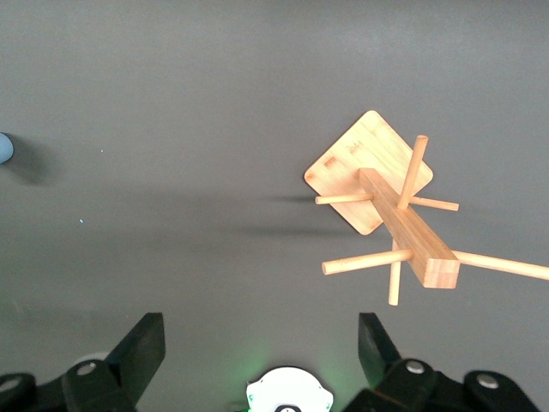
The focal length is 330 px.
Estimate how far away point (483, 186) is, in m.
0.562
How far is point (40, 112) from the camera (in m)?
0.588
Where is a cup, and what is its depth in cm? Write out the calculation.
Location: (4, 147)
Opposite edges: (7, 136), (7, 161)
Apparent size = 161 − 136 = 25 px
Real size ≈ 4.5 cm
Distance = focal length × real size / apparent size = 330 × 4.5 / 25 = 59.4 cm
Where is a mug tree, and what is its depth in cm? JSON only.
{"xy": [403, 218], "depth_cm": 33.0}
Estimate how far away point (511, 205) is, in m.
0.568
